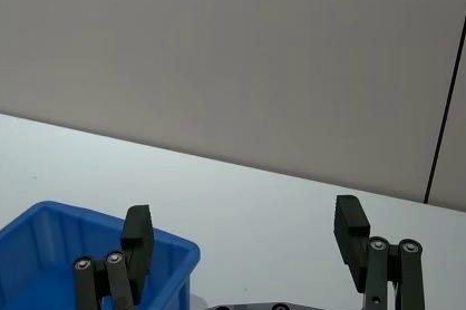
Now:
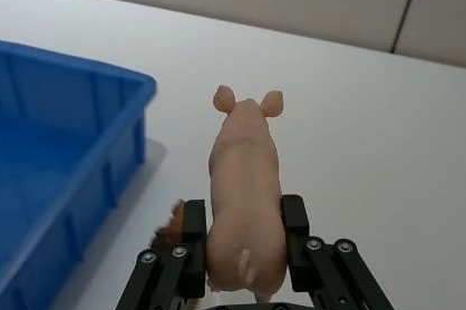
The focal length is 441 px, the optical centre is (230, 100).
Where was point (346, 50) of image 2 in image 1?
[380, 201]
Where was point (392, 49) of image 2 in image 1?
[426, 200]
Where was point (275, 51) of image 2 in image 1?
[312, 203]
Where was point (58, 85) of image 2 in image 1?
[118, 246]
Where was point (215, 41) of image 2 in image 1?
[257, 192]
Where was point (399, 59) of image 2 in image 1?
[433, 210]
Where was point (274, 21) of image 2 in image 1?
[312, 171]
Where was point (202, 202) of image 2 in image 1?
out of view
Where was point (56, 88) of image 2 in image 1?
[116, 249]
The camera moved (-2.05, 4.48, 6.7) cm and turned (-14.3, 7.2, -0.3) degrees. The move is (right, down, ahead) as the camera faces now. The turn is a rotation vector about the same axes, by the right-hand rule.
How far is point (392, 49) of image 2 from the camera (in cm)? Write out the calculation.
Same point in image 1: (426, 200)
Lens distortion: small
With the camera's turn undone = (426, 200) rotated by (14.3, -7.2, 0.3) degrees = (359, 87)
Shift in y = 87 - 49 = 38 px
Pixels from centre = 87 - 100 = -13 px
Depth = (focal length * move down - pixels from centre * move ahead) / shift = (441 * 4.48 - (-13) * 6.7) / 38 = (1975.68 - (-87.1)) / 38 = 2062.78 / 38 = 54.3 cm
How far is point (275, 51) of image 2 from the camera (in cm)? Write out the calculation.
Same point in image 1: (312, 203)
Lens distortion: small
With the camera's turn undone = (312, 203) rotated by (14.3, -7.2, 0.3) degrees = (254, 91)
Shift in y = 91 - 51 = 40 px
Pixels from centre = 91 - 100 = -9 px
Depth = (focal length * move down - pixels from centre * move ahead) / shift = (441 * 4.48 - (-9) * 6.7) / 40 = (1975.68 - (-60.3)) / 40 = 2035.98 / 40 = 50.9 cm
